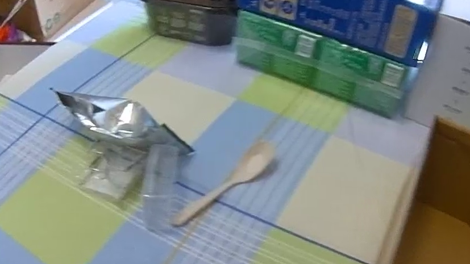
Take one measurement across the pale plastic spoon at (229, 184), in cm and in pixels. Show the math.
Actual span ≈ 13.0 cm
Edge pixels: (195, 216), (273, 145)
Span in pixels = √((273 − 195)² + (216 − 145)²) = 105 px
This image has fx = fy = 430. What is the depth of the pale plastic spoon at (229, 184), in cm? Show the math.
Distance = focal length × actual span / span in pixels = 430 × 13.0 / 105 = 53.2 cm
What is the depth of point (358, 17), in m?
0.528
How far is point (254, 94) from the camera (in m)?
0.626
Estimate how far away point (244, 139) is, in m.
0.564
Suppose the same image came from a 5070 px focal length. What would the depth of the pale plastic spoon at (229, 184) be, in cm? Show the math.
Distance = focal length × actual span / span in pixels = 5070 × 13.0 / 105 = 627.7 cm
